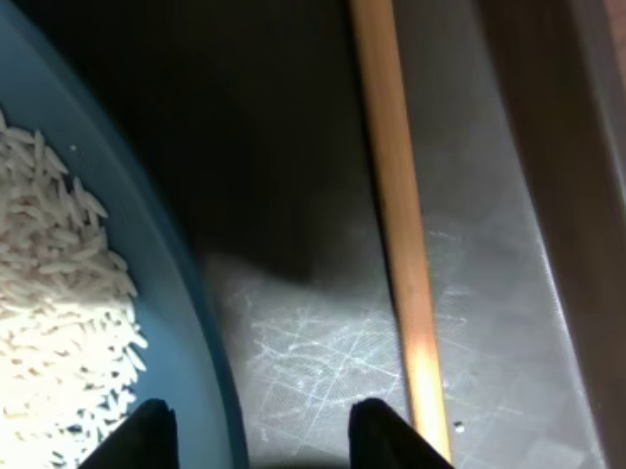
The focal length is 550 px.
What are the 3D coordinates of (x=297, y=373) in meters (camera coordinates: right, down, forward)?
(-0.004, 0.032, 0.127)

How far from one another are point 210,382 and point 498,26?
9.3 centimetres

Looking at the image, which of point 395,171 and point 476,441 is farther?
point 476,441

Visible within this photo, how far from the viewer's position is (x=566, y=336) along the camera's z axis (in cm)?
12.6

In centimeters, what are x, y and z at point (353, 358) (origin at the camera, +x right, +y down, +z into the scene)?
(0.9, 2.8, 12.6)

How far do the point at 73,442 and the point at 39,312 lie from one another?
0.035m

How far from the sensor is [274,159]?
0.113 m

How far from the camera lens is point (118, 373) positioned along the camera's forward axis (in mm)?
120

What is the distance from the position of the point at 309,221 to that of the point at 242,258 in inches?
0.66

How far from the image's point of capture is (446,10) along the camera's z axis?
0.106m

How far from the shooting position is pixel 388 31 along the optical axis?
0.105m

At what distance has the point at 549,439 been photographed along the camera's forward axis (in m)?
0.134

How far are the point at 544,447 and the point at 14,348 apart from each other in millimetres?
124

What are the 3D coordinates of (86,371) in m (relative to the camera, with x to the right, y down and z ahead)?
(-0.052, 0.031, 0.120)

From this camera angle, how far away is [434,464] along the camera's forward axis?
0.229 feet

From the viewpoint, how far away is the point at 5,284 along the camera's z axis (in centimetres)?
11.0

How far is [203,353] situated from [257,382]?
0.017 m

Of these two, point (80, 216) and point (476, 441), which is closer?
point (80, 216)

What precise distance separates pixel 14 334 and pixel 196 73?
6.9 centimetres

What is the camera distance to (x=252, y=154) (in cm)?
11.2
